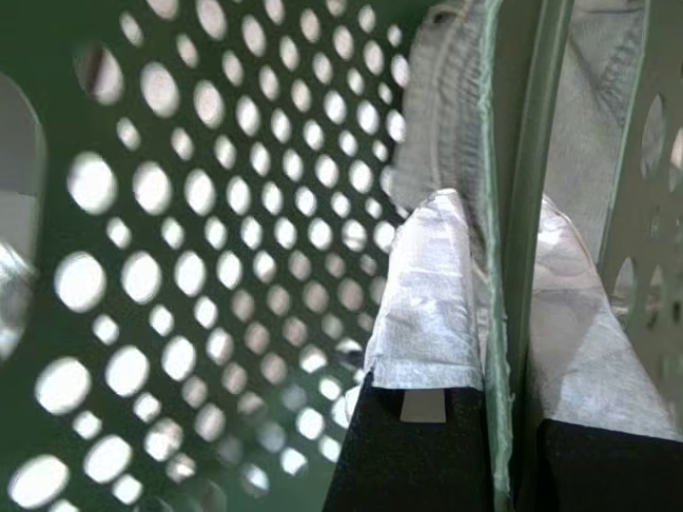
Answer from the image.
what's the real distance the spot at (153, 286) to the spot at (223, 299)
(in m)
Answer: Around 0.031 meters.
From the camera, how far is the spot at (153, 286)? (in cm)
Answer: I'd say 24.9 centimeters.
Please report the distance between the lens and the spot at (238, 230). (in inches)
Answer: I'd estimate 10.8 inches.
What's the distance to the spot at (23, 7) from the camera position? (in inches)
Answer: 7.9 inches or so.
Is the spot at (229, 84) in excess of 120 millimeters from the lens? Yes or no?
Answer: Yes.
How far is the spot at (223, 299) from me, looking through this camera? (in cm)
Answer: Somewhere near 27.2 centimeters.
